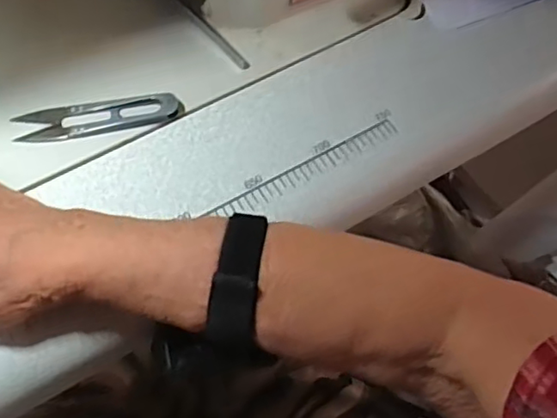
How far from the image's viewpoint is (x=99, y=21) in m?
0.418

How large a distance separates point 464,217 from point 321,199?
681mm

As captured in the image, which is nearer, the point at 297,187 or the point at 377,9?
the point at 297,187

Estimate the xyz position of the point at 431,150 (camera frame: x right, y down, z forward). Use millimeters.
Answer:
(97, -37, 398)

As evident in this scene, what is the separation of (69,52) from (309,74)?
0.162 meters

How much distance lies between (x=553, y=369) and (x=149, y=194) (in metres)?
0.229

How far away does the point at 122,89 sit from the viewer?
0.399m

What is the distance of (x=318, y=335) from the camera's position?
30.5 centimetres

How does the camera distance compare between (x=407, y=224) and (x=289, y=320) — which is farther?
(x=407, y=224)

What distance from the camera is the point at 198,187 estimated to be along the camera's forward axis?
369mm

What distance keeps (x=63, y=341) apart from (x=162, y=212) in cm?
9.1

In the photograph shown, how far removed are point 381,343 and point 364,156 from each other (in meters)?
0.130

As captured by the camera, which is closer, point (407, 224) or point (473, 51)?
point (473, 51)

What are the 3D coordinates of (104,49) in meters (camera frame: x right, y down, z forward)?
(-0.117, -0.108, 0.412)

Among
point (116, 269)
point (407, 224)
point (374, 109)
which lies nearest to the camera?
point (116, 269)

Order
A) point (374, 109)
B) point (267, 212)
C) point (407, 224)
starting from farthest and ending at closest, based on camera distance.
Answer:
point (407, 224)
point (374, 109)
point (267, 212)

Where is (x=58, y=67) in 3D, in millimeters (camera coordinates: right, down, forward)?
(-146, -94, 404)

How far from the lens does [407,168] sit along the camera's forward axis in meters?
0.393

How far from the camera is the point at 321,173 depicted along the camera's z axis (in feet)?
1.253

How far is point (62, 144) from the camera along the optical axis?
37.0 cm

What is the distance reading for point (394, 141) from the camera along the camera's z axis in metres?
0.395

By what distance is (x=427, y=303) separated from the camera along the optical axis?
0.300 m

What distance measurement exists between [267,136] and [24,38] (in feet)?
0.584
